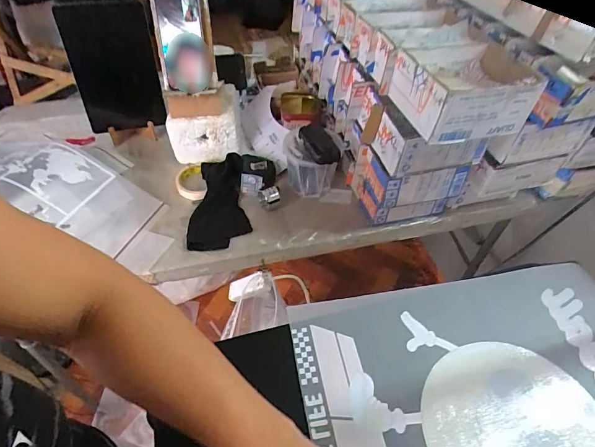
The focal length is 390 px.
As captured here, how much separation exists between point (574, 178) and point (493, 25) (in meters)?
0.370

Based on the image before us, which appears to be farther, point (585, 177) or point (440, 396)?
point (585, 177)

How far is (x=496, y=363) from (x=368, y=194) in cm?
38.5

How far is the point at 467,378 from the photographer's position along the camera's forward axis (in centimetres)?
44.1

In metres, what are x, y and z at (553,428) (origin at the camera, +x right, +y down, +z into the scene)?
(0.267, 0.214, 0.410)

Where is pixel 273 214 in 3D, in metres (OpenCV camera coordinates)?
(-0.049, -0.019, 0.791)

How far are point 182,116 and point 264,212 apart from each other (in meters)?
0.266

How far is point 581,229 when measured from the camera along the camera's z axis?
85.1 centimetres

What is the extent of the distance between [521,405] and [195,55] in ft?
2.399

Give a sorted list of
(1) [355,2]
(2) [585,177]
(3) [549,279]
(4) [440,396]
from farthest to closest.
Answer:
(2) [585,177], (1) [355,2], (3) [549,279], (4) [440,396]

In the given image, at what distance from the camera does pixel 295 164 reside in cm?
76.2

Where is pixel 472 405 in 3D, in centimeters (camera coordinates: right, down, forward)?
(18.8, 19.5, 42.2)

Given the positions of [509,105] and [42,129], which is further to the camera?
[42,129]

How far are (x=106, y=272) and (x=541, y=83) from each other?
55.1 cm

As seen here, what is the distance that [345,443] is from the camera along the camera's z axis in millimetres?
390

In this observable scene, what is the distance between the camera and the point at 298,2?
0.902 metres

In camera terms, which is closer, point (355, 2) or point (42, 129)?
point (355, 2)

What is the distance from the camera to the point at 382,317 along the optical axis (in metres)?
0.483

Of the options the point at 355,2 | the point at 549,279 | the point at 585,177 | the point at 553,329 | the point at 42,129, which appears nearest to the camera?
the point at 553,329

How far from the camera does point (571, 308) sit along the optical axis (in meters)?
0.506

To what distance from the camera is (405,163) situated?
23.57 inches

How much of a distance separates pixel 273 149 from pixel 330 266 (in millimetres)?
890

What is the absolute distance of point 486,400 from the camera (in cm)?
42.5
